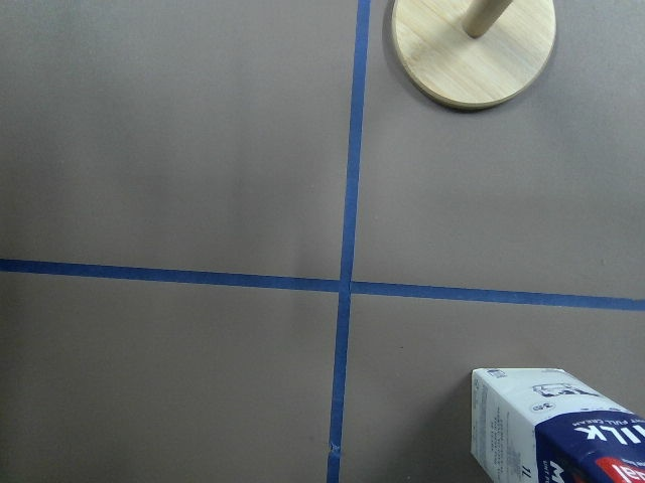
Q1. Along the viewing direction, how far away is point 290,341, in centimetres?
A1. 38.7cm or so.

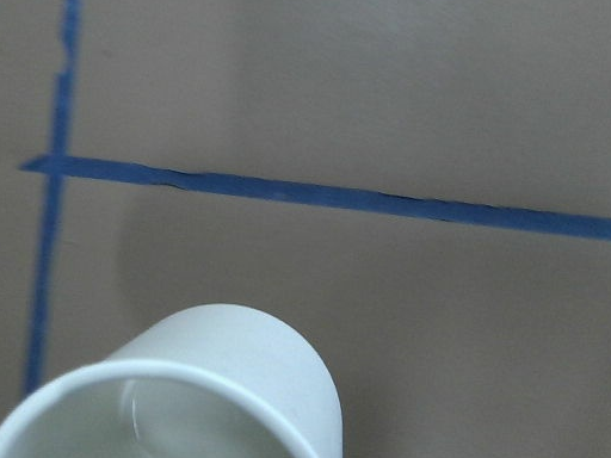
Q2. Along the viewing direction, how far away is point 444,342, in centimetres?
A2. 26.0cm or so.

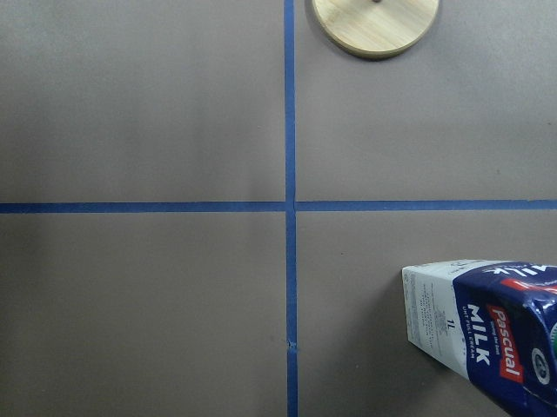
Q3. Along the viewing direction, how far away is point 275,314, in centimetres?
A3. 38.5cm or so.

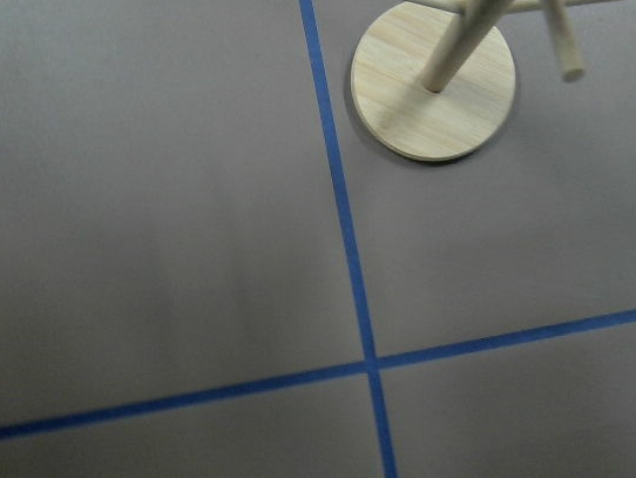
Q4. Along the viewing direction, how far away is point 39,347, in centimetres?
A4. 42.7cm or so.

